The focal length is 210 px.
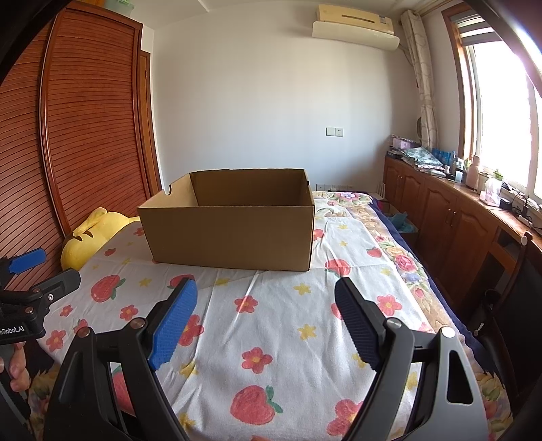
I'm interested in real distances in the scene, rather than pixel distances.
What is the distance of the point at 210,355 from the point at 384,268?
12.50 inches

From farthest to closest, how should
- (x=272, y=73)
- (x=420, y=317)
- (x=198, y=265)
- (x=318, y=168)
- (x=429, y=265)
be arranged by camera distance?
(x=318, y=168) → (x=272, y=73) → (x=429, y=265) → (x=198, y=265) → (x=420, y=317)

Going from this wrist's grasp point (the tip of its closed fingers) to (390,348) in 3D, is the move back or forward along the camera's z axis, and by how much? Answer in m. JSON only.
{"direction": "back", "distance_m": 0.072}

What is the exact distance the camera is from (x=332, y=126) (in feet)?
5.860

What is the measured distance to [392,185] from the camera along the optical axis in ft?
5.773

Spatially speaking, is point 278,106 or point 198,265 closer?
point 198,265

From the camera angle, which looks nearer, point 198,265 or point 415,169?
point 198,265

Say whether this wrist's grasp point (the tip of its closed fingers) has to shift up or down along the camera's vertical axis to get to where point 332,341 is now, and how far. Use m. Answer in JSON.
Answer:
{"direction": "down", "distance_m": 0.105}

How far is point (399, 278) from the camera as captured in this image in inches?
11.97

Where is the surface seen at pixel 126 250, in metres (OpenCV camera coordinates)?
(-0.328, 0.056, 0.412)

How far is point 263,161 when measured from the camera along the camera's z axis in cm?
202.7

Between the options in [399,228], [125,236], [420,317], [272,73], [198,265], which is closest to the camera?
[420,317]

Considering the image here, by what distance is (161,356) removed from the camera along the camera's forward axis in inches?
2.53

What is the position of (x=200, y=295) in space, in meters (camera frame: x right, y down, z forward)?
(-0.101, 0.106, 0.301)

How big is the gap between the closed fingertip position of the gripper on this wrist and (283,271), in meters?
0.223

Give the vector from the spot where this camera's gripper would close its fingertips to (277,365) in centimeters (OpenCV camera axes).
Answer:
(1.2, 12.0, 7.0)

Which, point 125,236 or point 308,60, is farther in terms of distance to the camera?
point 308,60

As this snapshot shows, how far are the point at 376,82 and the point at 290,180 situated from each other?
6.420ft

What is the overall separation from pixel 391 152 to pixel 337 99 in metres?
0.748

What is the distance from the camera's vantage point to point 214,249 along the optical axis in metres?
0.337

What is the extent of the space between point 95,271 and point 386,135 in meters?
2.387

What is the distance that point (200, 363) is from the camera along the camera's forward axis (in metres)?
0.199

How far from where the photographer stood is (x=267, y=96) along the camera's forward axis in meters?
1.701

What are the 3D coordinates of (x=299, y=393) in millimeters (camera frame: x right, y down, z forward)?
(36, 174, 166)

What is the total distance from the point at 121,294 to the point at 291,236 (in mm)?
313

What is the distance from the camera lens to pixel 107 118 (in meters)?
0.747

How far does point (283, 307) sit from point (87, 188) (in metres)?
0.993
